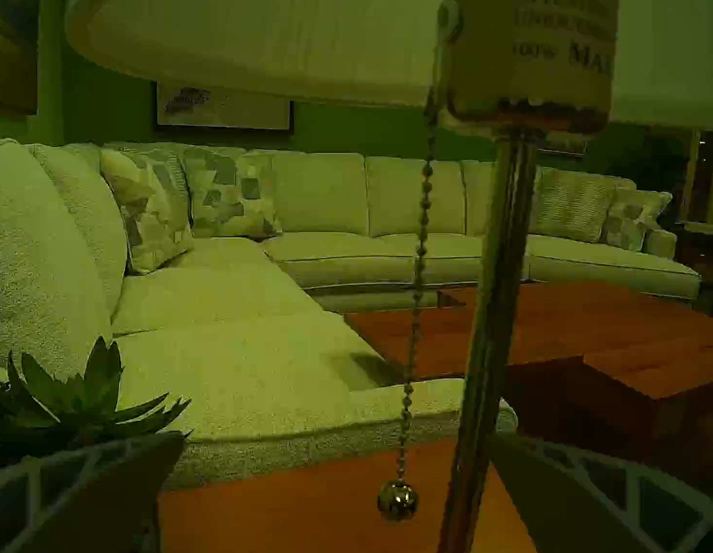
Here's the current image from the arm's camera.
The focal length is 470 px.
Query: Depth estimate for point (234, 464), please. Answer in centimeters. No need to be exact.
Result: 45cm
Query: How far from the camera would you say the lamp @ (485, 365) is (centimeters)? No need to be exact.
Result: 14cm
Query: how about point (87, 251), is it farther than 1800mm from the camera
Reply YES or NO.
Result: NO
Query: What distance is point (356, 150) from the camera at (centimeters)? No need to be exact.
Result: 295cm
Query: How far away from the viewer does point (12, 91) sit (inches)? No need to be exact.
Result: 55in
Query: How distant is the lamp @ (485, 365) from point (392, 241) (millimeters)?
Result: 2285mm
